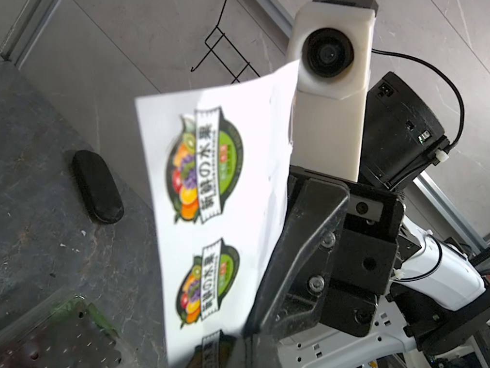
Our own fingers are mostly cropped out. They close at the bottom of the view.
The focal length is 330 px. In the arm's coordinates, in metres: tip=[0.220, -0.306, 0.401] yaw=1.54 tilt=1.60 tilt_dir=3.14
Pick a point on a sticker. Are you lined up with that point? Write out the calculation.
Sticker: pixel (206, 153)
Going straight down, the gripper lands: below the picture
Offset right in the picture ≈ -0.049 m
Offset up in the picture ≈ -0.005 m, ignoring height (the point only appears above the landing spot because of the viewpoint)
Picture right, in the arm's axes = (cos(yaw), sin(yaw)) = (cos(1.54), sin(1.54)) = (0.031, 1.000)
Picture up, in the arm's axes = (-sin(yaw), cos(yaw)) = (-1.000, 0.031)
Move = offset right × picture right + offset up × picture up = -0.049 × (0.031, 1.000) + (-0.005) × (-1.000, 0.031) = (0.003, -0.049) m
Goal = tip + move = (0.220, -0.306) + (0.003, -0.049) = (0.223, -0.355) m
Length of the move = √(0.003² + (-0.049)²) = 0.049 m
Lined up (within 0.02 m)? 0.049 ≥ 0.02, so no
